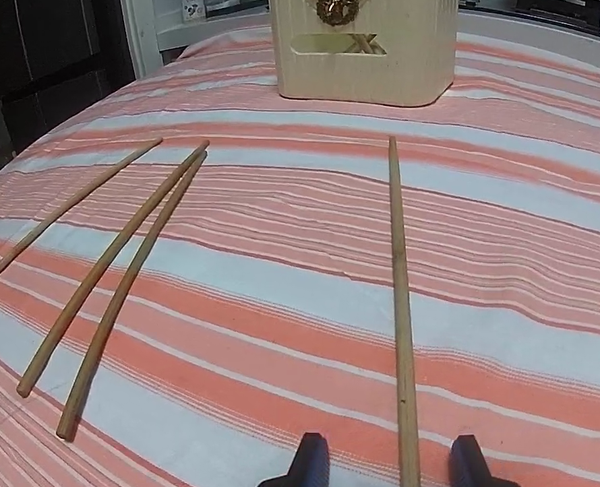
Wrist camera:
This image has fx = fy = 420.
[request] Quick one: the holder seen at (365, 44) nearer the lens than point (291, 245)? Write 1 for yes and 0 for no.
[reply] 0
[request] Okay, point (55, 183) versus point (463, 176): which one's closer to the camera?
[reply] It's point (463, 176).
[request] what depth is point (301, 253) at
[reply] About 19.9 centimeters.
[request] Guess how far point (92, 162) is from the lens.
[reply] It's 37.0 centimeters away.
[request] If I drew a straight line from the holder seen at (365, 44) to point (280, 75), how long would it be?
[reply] Just about 9.6 centimeters.
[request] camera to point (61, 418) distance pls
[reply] Maybe 14.2 centimeters.
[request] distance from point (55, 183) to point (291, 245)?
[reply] approx 29.0 centimeters
